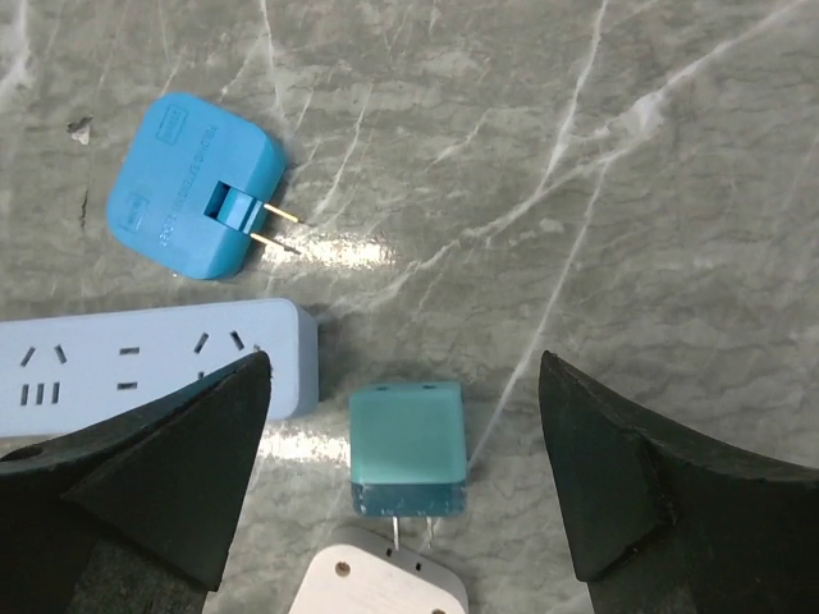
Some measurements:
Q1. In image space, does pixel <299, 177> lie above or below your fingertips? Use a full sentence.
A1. In the 2D image, pixel <299, 177> is above the fingertips.

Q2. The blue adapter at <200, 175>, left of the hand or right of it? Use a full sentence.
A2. Aligning the TCP with the blue adapter at <200, 175> requires a shift to the left.

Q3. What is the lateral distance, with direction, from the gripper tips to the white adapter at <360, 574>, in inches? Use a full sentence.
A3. I need to move sideways to line up with the white adapter at <360, 574>, and the move is 0.6 inches to the left.

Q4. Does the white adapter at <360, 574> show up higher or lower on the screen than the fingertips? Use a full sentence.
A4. In the image, the white adapter at <360, 574> appears lower than the fingertips.

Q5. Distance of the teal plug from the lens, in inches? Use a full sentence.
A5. From the viewpoint of this photo, the teal plug is 6.9 inches away.

